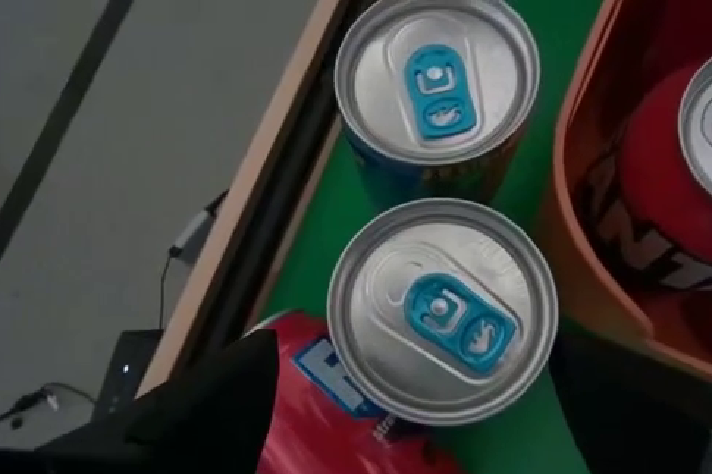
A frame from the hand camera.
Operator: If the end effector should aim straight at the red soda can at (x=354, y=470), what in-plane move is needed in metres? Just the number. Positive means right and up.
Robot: [-0.014, -0.068]
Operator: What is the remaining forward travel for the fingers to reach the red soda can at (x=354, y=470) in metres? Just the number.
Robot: 0.036
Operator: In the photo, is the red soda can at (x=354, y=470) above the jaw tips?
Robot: no
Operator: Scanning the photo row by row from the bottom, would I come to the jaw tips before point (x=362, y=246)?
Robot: yes
